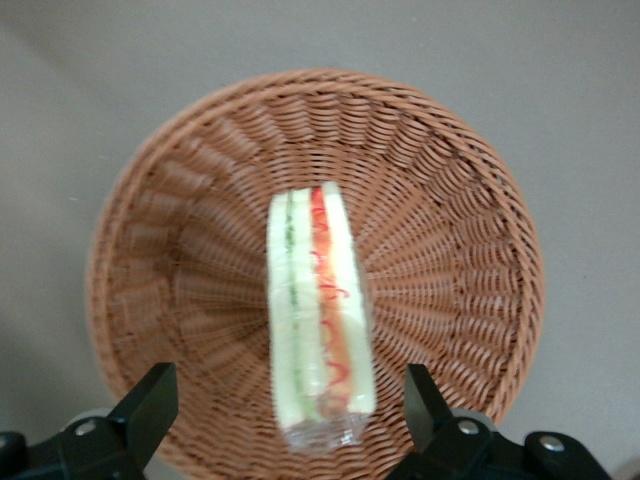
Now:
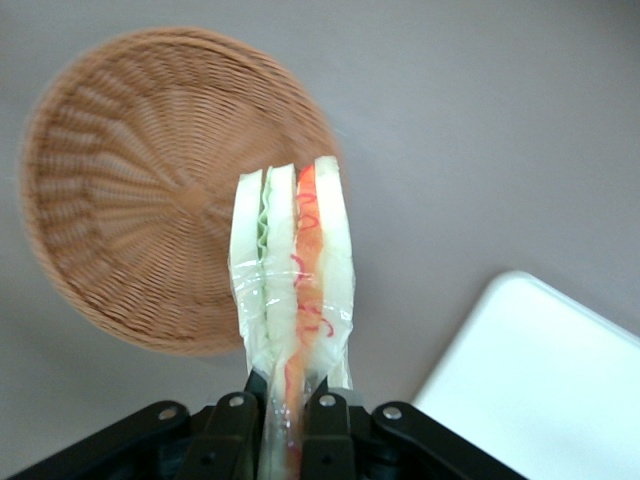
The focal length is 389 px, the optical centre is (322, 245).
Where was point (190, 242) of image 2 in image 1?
hidden
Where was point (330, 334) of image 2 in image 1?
moved
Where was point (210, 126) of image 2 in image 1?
[365, 206]
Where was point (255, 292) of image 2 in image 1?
moved
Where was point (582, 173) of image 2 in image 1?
out of view
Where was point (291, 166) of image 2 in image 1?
moved
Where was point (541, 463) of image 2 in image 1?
out of view
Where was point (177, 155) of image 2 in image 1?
hidden
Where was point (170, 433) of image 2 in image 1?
on the gripper
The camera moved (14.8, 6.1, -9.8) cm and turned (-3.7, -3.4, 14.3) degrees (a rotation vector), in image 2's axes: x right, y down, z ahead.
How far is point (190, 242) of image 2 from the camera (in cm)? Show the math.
Match in image 1: hidden, so can't triangulate
Depth by eye ≈ 39.8 cm
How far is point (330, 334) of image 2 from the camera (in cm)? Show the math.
Match in image 1: it moved, so can't triangulate
Depth by eye ≈ 13.7 cm
